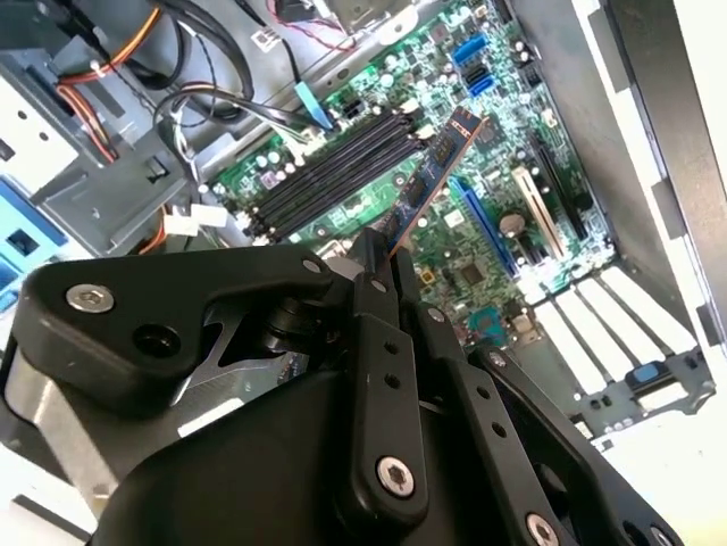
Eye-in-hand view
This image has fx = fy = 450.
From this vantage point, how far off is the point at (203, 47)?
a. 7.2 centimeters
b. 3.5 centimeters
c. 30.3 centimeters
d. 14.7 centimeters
c
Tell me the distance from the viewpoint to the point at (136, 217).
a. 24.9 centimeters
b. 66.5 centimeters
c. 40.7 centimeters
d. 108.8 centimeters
a
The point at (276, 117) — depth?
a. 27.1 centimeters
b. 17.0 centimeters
a
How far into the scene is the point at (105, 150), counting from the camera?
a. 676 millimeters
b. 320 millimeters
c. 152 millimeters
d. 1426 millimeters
b
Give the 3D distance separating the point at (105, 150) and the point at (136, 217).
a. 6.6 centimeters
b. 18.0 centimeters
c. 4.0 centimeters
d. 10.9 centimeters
d
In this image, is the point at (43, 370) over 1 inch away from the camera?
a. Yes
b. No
a
